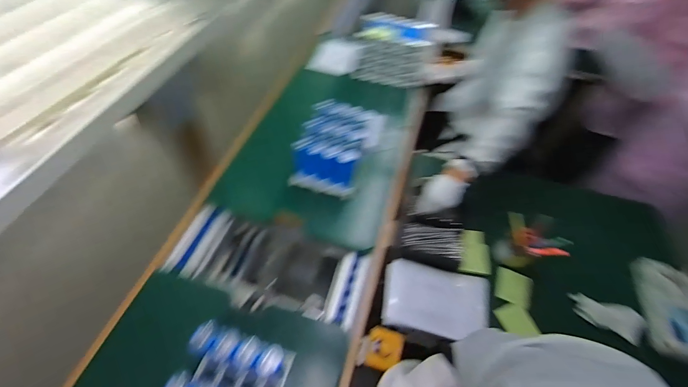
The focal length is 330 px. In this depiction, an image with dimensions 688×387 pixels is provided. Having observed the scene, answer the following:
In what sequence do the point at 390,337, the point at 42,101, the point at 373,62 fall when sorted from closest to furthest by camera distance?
1. the point at 42,101
2. the point at 390,337
3. the point at 373,62

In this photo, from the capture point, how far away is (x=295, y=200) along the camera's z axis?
100.8 centimetres

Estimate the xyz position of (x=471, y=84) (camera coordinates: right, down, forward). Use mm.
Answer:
(467, -399, 1198)

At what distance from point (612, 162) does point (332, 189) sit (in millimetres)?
1184

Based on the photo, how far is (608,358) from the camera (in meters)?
0.315

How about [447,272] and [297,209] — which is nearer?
[447,272]

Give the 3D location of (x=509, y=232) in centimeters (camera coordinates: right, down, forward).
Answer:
(44.3, 10.6, 87.8)

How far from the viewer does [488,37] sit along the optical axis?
1234 millimetres

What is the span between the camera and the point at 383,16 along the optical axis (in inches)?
47.85

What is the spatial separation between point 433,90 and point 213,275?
1104 millimetres

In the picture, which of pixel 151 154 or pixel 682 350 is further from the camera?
pixel 151 154

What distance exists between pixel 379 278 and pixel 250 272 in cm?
64.9

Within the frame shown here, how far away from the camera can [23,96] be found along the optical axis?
289 mm

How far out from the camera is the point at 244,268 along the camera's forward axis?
1275 mm

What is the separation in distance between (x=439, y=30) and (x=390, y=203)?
1346 millimetres

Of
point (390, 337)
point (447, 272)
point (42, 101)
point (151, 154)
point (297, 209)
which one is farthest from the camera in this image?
point (151, 154)

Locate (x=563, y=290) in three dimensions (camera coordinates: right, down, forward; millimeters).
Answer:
(586, 258, 873)

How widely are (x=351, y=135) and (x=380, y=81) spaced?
510 mm

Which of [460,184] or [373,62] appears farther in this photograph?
[373,62]

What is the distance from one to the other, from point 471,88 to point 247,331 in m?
1.062

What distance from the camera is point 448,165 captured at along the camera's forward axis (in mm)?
902

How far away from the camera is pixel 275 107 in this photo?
1099mm

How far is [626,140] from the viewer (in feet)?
4.083
